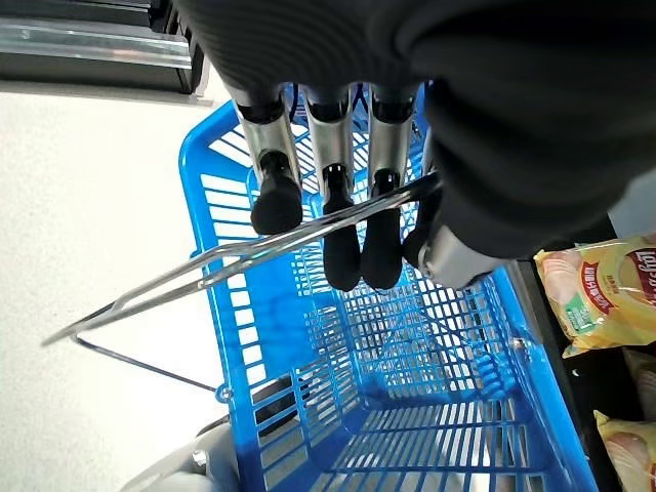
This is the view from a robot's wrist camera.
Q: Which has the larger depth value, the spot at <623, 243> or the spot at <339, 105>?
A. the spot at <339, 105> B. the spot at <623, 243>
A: B
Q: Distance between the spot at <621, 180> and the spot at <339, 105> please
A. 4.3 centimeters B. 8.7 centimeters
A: B
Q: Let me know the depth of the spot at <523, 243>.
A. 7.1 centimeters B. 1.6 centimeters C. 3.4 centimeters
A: A
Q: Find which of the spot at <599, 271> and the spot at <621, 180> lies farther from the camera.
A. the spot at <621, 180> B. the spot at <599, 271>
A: B
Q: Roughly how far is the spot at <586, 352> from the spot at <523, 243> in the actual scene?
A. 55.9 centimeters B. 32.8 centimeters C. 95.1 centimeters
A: A
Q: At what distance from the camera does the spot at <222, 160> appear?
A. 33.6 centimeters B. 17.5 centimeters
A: A
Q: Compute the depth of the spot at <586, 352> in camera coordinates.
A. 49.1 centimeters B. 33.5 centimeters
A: A
